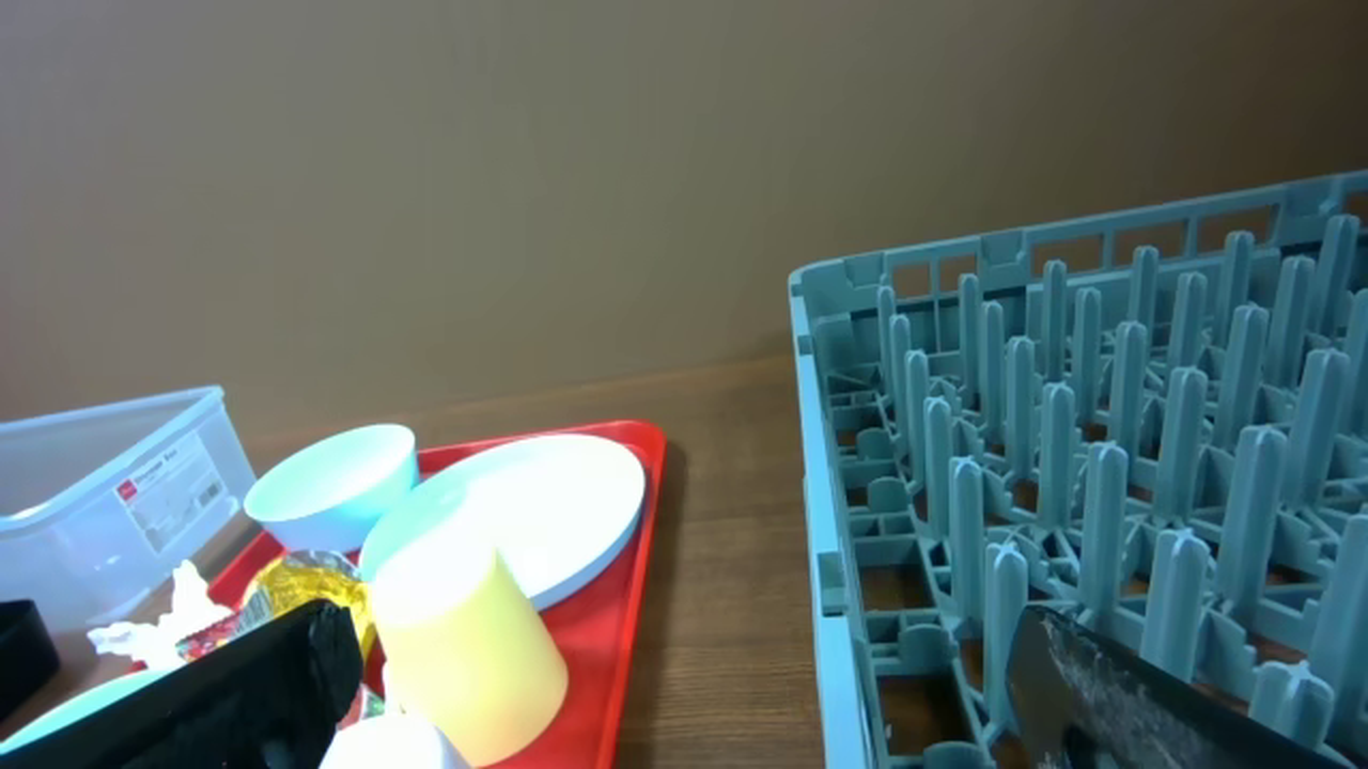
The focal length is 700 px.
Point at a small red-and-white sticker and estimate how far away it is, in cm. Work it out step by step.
Location: (167, 496)
Opposite edges: (132, 521), (212, 463)
Size in pixels = √((212 - 132)² + (521 - 463)²) = 99 px
Real size ≈ 7.0 cm
Distance from the camera = focal length · real size / size in pixels = 700 · 7.0 / 99 = 49.5 cm
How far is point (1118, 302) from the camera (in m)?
0.437
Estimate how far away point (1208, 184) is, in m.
0.529
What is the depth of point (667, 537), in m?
0.422
